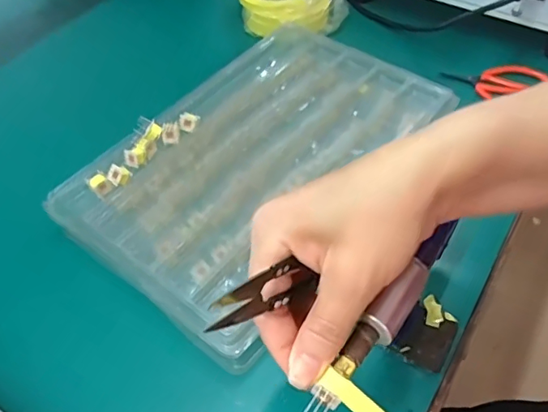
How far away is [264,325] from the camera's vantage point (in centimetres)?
24.0

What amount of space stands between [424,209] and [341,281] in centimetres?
4.7

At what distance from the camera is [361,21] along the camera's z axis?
2.089ft

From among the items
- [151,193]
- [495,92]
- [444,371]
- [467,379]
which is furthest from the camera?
[467,379]

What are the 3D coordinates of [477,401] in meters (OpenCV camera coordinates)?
(0.234, 0.225, 0.586)

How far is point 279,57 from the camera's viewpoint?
0.555 meters

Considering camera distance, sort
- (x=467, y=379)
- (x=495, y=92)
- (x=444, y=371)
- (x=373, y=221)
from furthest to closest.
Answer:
1. (x=467, y=379)
2. (x=495, y=92)
3. (x=444, y=371)
4. (x=373, y=221)

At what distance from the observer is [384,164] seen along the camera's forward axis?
0.737 ft

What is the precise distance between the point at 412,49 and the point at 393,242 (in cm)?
45.6

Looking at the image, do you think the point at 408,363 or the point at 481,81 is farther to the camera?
the point at 481,81

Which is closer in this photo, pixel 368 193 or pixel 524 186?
pixel 368 193

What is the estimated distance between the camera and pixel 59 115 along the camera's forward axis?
66.8 centimetres

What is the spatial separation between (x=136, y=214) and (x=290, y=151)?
5.80 inches

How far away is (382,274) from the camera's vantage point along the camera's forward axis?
0.224m

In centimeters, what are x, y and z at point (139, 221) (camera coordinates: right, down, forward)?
(-11.2, 1.3, 42.5)

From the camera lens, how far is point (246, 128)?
48.3cm

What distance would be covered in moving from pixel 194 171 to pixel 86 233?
11.1 centimetres

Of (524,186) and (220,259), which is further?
(220,259)

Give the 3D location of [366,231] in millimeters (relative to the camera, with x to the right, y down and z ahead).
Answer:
(39, 11, 218)

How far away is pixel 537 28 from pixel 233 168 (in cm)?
36.4

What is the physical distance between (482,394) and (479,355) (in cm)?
4.4

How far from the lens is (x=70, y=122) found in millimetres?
677

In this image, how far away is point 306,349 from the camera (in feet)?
0.770
